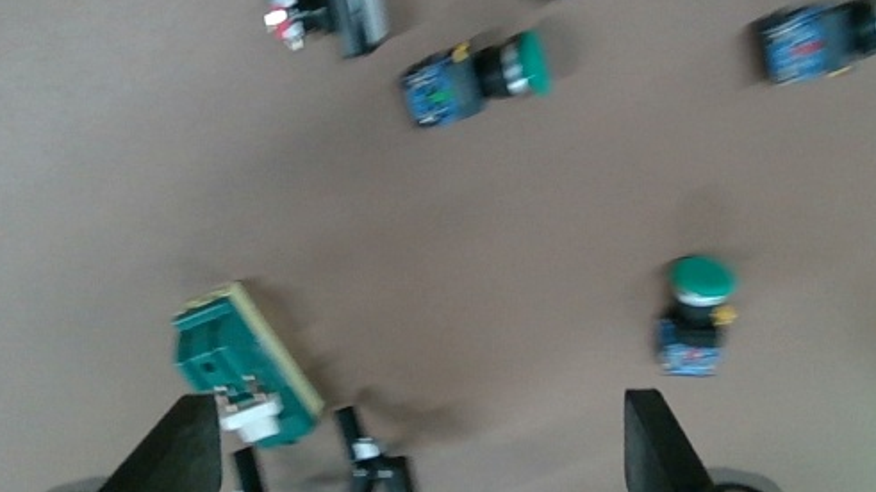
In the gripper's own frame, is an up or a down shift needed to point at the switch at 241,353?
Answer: down
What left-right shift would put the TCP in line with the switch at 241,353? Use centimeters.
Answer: 13.5 cm left
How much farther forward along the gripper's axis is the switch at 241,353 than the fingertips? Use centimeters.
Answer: about 27.9 cm
